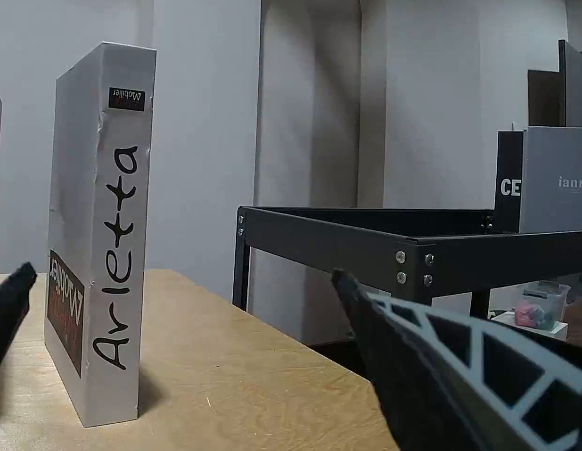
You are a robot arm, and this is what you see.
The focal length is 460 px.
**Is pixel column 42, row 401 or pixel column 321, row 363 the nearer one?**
Pixel column 42, row 401.

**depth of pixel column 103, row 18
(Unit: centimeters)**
166.0 centimeters.

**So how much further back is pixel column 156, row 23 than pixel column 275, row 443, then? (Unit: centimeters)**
129.1 centimeters.

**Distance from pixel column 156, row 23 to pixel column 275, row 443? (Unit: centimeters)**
165.7 centimeters.

